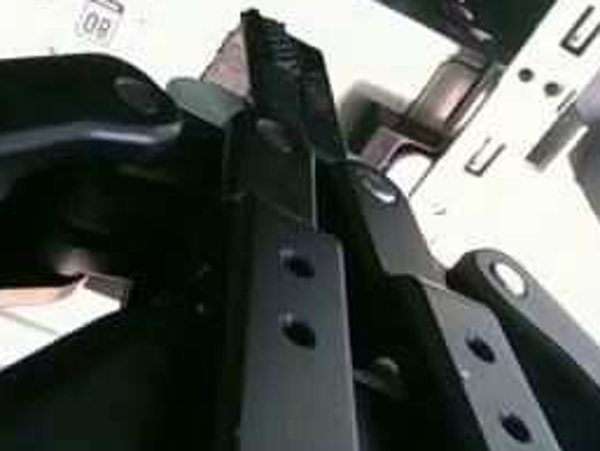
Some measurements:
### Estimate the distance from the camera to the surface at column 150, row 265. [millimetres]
approx. 115 millimetres

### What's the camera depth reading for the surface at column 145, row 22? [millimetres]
approx. 213 millimetres

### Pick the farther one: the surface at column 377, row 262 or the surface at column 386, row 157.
the surface at column 386, row 157

